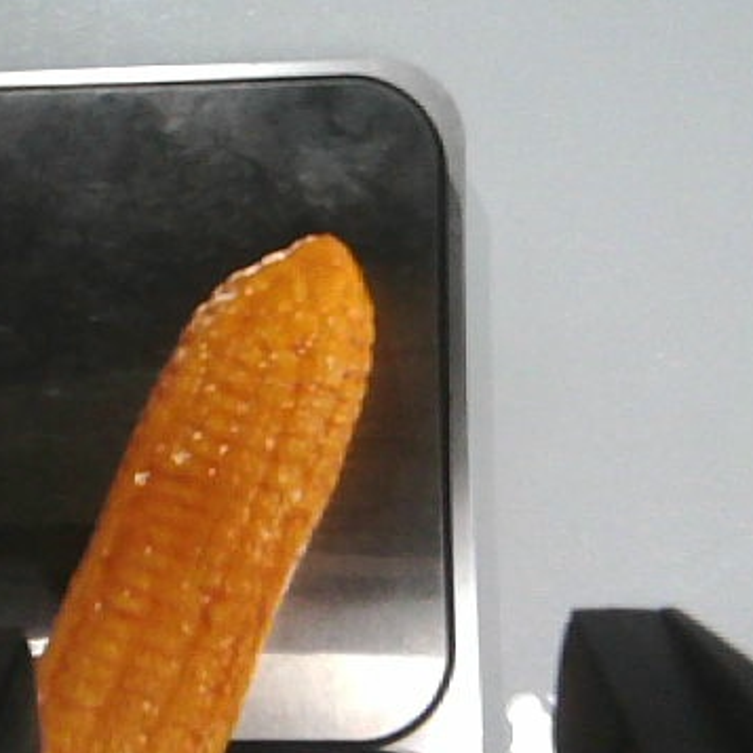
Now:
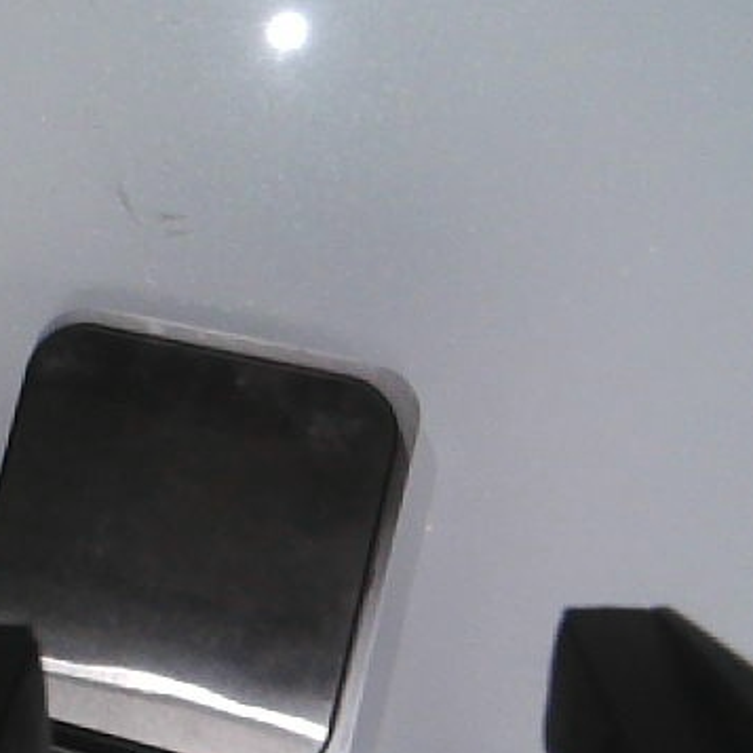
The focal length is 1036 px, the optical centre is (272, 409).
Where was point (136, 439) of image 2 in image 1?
[25, 264]
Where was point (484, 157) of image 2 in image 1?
out of view
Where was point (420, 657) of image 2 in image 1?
[544, 499]
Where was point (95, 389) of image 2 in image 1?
out of view
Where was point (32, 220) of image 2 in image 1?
out of view
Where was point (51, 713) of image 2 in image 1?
hidden
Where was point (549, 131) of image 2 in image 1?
out of view
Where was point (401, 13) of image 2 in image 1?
out of view
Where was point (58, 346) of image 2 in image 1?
out of view
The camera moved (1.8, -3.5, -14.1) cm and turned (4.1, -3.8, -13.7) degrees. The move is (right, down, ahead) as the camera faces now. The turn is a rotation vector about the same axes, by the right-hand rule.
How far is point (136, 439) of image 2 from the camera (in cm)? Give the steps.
In image 1: (25, 264)
Lens distortion: small
Without the rotation = (25, 264) rotated by (-4.1, 3.8, 13.7) degrees = (129, 295)
Disparity in y = 295 - 439 = -144 px
Pixels from centre = 295 - 409 = -114 px
Depth = (focal length × move down - pixels from centre × move ahead) / disparity = (1036 × (-3.5) - (-114) × (-14.1)) / (-144) = (-3626 - 1607.4) / (-144) = -5233.4 / (-144) = 36.3 cm
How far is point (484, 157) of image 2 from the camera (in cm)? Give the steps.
In image 1: out of view, so can't triangulate
Estimated depth ≈ 40.3 cm
